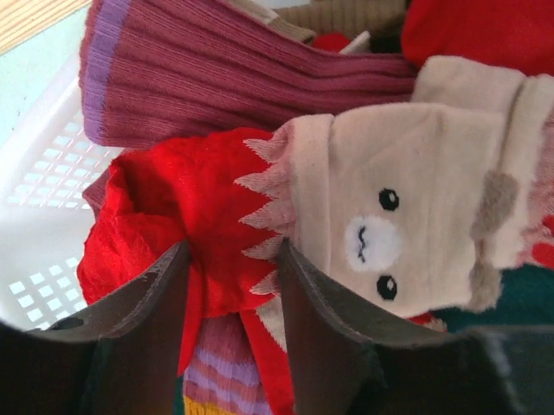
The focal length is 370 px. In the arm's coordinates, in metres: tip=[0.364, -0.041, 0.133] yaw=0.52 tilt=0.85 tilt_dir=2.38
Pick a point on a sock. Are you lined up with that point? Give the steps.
Sock: pixel (192, 73)
Where the gripper would land, going straight down: (233, 249)
Error right in the picture ≈ -0.018 m
Error up in the picture ≈ 0.070 m
Picture right, in the arm's axes = (cos(yaw), sin(yaw)) = (cos(0.52), sin(0.52)) = (0.868, 0.497)
Picture up, in the arm's axes = (-sin(yaw), cos(yaw)) = (-0.497, 0.868)
Move = error right × picture right + error up × picture up = -0.018 × (0.868, 0.497) + 0.070 × (-0.497, 0.868) = (-0.050, 0.052) m
Goal = tip + move = (0.364, -0.041) + (-0.050, 0.052) = (0.314, 0.011) m
Length of the move = √((-0.050)² + 0.052²) = 0.072 m
Lined up (within 0.02 m)? 0.072 ≥ 0.02, so no
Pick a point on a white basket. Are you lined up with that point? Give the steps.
White basket: pixel (27, 220)
Where the gripper would land, going straight down: (233, 249)
Error right in the picture ≈ -0.157 m
Error up in the picture ≈ 0.000 m
Picture right, in the arm's axes = (cos(yaw), sin(yaw)) = (cos(0.52), sin(0.52)) = (0.868, 0.497)
Picture up, in the arm's axes = (-sin(yaw), cos(yaw)) = (-0.497, 0.868)
Move = error right × picture right + error up × picture up = -0.157 × (0.868, 0.497) + 0.000 × (-0.497, 0.868) = (-0.136, -0.078) m
Goal = tip + move = (0.364, -0.041) + (-0.136, -0.078) = (0.228, -0.119) m
Length of the move = √((-0.136)² + (-0.078)²) = 0.157 m
Lined up (within 0.02 m)? 0.157 ≥ 0.02, so no
